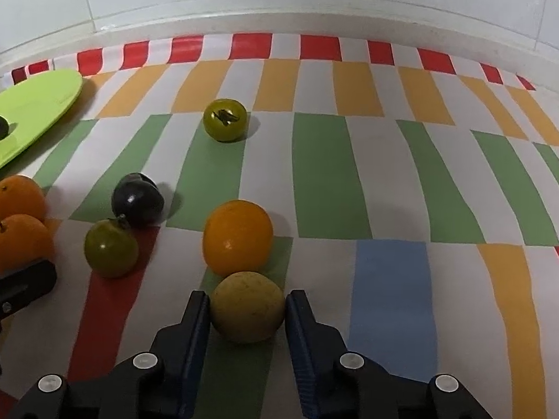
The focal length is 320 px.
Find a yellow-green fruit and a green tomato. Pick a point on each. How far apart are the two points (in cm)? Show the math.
Yellow-green fruit: at (246, 305), depth ≈ 10.8 cm
Green tomato: at (226, 116), depth ≈ 19.8 cm
Gap in the image plane ≈ 9.4 cm
Depth gap = 19.8 − 10.8 = 9.0 cm
Distance = √(gap in the image plane² + depth gap²) = √(9.4² + 9.0²) = 13.0 cm
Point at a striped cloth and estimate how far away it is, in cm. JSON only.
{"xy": [445, 224], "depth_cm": 15.4}
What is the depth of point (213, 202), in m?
0.18
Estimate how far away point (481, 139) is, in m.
0.20
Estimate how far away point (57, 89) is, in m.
0.29
